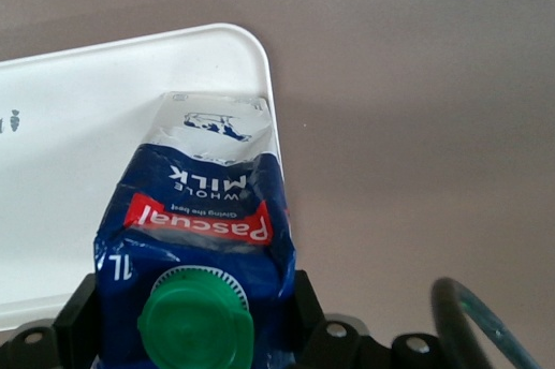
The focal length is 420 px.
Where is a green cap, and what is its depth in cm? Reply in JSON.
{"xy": [194, 321], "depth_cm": 12.0}
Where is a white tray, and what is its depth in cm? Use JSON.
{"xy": [18, 220], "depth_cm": 33.1}
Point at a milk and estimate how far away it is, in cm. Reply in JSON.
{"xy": [201, 210], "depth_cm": 15.2}
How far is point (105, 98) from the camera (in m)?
0.304
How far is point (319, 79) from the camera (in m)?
0.311
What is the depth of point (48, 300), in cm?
35.2
